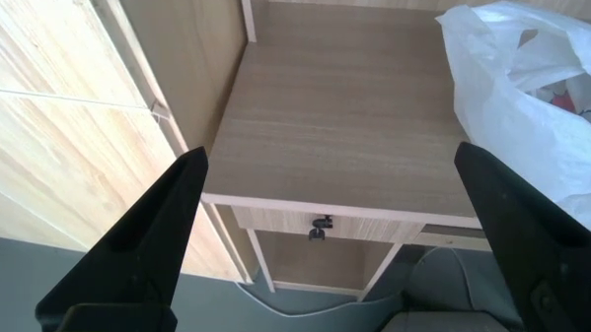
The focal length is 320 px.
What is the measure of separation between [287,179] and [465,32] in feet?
0.901

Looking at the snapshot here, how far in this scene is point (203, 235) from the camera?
0.685m

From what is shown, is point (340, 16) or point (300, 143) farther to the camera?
point (340, 16)

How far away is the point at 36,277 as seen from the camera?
3.620 ft

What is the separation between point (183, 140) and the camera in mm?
439

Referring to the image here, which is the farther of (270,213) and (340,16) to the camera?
(340,16)

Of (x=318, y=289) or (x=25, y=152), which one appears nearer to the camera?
(x=25, y=152)

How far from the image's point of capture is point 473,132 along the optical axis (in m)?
0.382

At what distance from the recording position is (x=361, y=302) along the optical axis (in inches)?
40.01

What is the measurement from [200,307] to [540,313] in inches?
42.25

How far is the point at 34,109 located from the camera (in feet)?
1.328

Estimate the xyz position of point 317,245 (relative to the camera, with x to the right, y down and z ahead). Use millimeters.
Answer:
(68, 247, 1001)

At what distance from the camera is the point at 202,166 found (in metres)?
0.130

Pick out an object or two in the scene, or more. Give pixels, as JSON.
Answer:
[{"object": "bag", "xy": [537, 96]}]

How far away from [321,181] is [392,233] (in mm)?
169

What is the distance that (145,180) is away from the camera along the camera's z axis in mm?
518

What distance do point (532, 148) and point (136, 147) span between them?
463 mm

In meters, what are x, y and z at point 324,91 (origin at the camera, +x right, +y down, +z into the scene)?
(0.048, -0.123, 0.542)
